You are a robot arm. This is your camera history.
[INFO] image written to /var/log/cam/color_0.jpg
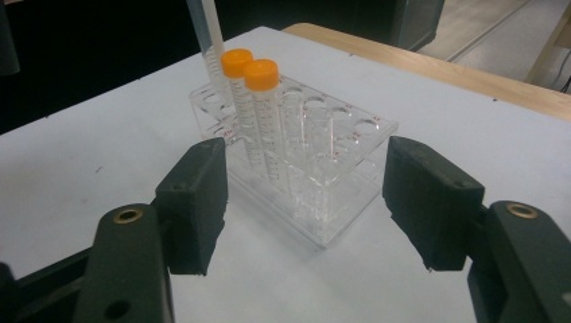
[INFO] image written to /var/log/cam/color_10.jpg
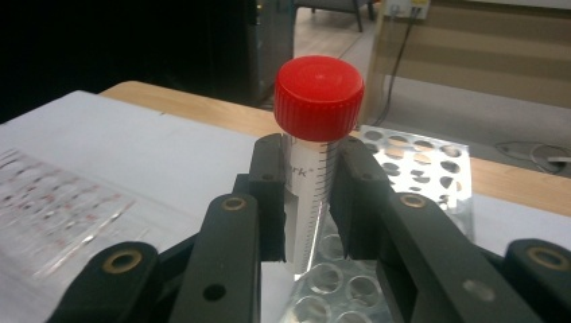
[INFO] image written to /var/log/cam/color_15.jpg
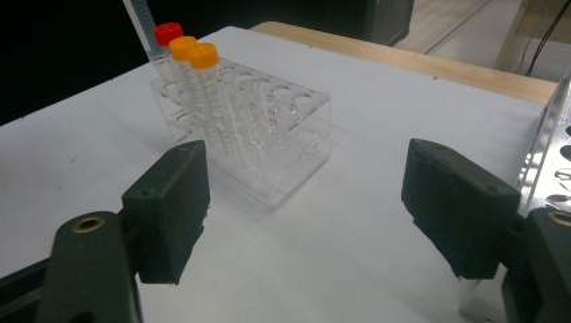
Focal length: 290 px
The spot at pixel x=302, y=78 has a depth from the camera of 15.9 inches.
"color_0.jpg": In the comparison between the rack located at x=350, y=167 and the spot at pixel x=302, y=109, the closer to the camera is the rack located at x=350, y=167.
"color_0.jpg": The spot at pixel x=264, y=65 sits 6.8 inches from the camera.
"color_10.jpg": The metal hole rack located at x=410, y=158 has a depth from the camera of 10.5 inches.
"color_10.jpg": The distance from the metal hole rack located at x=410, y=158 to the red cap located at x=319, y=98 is 9.2 inches.
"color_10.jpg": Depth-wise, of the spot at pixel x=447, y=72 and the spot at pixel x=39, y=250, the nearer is the spot at pixel x=39, y=250.
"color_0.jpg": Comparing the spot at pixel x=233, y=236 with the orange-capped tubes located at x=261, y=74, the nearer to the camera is the orange-capped tubes located at x=261, y=74.
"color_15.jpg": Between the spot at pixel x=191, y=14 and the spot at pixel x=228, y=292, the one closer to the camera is the spot at pixel x=228, y=292.
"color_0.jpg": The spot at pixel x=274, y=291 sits 7.8 inches from the camera.
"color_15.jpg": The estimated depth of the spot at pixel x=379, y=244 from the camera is 8.6 inches.
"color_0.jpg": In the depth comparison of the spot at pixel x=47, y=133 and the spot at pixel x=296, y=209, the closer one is the spot at pixel x=296, y=209.
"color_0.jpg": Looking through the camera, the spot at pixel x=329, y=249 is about 8.6 inches away.
